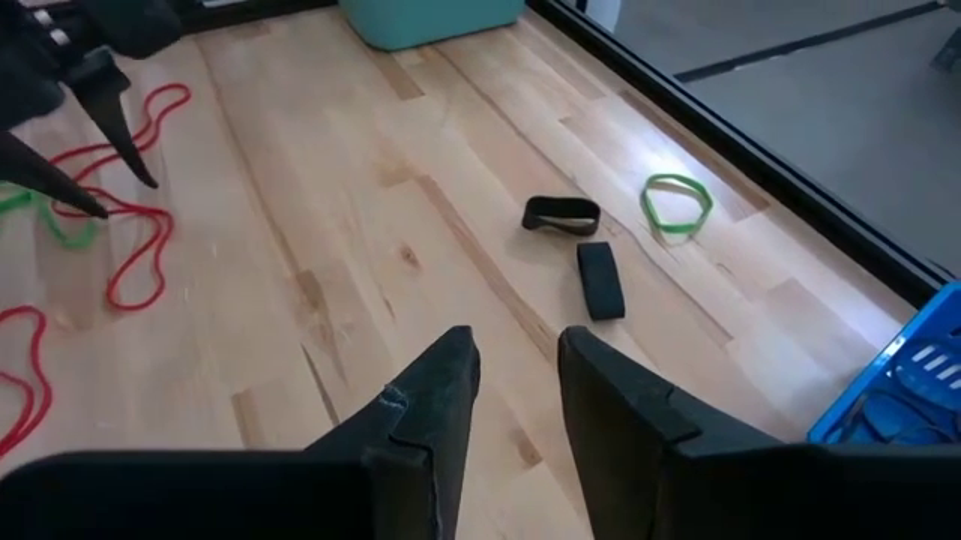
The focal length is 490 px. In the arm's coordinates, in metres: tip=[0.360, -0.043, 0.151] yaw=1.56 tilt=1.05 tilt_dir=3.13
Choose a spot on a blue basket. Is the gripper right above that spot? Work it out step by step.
Blue basket: at (898, 404)
Going straight down, the gripper lands at: (497, 517)
Gap right in the image ≈ 0.228 m
Gap up in the image ≈ 0.059 m
Image right, in the arm's axes = (cos(yaw), sin(yaw)) = (cos(1.56), sin(1.56)) = (0.011, 1.000)
Image up, in the arm's axes = (-sin(yaw), cos(yaw)) = (-1.000, 0.011)
Move = gap right * image right + gap up * image up = 0.228 * (0.011, 1.000) + 0.059 * (-1.000, 0.011) = (-0.056, 0.229) m
Goal = tip + move = (0.360, -0.043) + (-0.056, 0.229) = (0.304, 0.186) m
Length of the move = sqrt((-0.056)^2 + 0.229^2) = 0.236 m
Lined up (within 0.02 m)? 0.236 >= 0.02, so no
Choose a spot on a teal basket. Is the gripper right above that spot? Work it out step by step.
Teal basket: at (395, 23)
Going straight down, the gripper lands at: (497, 517)
Gap right in the image ≈ -0.089 m
Gap up in the image ≈ 0.413 m
Image right, in the arm's axes = (cos(yaw), sin(yaw)) = (cos(1.56), sin(1.56)) = (0.011, 1.000)
Image up, in the arm's axes = (-sin(yaw), cos(yaw)) = (-1.000, 0.011)
Move = gap right * image right + gap up * image up = -0.089 * (0.011, 1.000) + 0.413 * (-1.000, 0.011) = (-0.414, -0.084) m
Goal = tip + move = (0.360, -0.043) + (-0.414, -0.084) = (-0.054, -0.127) m
Length of the move = sqrt((-0.414)^2 + (-0.084)^2) = 0.422 m
Lined up (within 0.02 m)? 0.422 >= 0.02, so no
